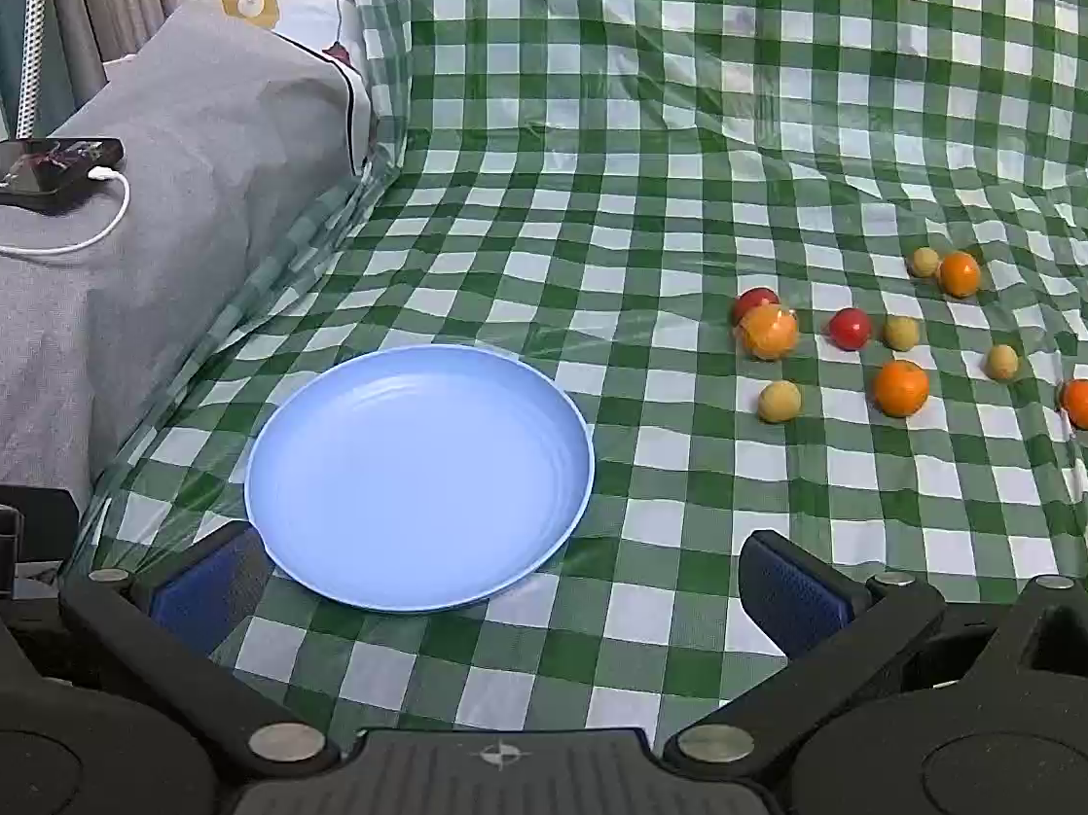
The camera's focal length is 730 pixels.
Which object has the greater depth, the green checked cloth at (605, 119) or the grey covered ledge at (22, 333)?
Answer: My answer is the green checked cloth.
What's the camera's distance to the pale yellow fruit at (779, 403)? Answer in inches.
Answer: 17.1 inches, roughly.
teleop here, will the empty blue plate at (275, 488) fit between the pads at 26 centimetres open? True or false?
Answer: true
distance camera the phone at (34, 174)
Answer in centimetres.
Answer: Close to 40.4 centimetres.
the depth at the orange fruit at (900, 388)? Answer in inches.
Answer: Close to 16.6 inches.
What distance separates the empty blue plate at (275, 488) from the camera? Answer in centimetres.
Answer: Roughly 40.3 centimetres from the viewpoint.
